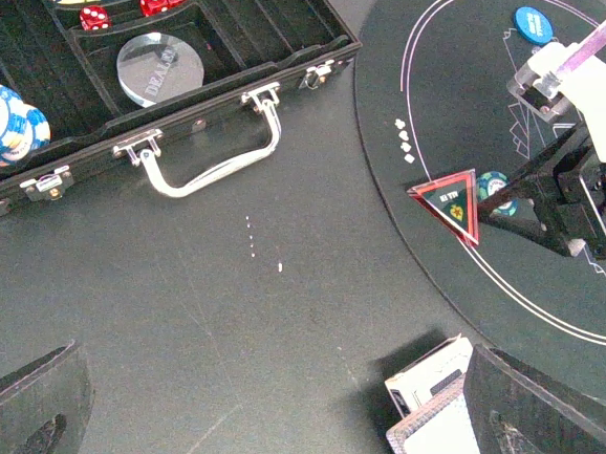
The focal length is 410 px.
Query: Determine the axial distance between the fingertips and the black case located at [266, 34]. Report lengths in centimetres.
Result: 29.3 centimetres
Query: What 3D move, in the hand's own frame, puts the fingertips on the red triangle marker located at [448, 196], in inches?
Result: right 5.4 inches, then down 2.0 inches, then forward 9.6 inches
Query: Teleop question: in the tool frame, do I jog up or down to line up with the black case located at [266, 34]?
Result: up
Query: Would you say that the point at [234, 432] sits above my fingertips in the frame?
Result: no
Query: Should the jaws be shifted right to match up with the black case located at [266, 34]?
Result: no
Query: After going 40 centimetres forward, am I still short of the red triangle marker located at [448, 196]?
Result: no
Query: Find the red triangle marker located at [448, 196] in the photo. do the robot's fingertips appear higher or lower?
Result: lower
